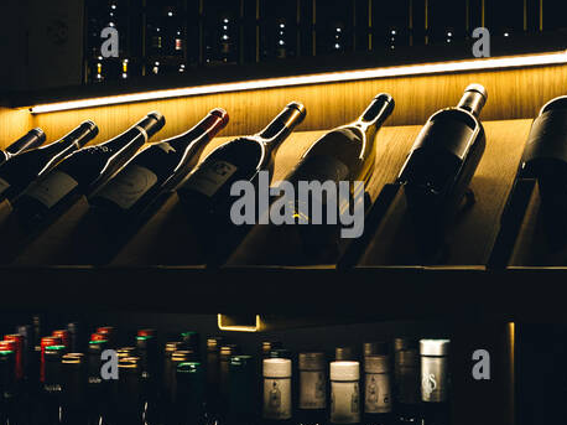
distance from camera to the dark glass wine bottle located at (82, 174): 1.38 metres
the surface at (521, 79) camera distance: 1.33 metres
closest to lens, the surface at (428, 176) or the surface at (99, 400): The surface at (428, 176)
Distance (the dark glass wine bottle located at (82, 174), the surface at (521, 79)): 0.55 metres
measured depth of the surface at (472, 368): 0.96 metres
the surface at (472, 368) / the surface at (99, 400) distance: 0.65 metres
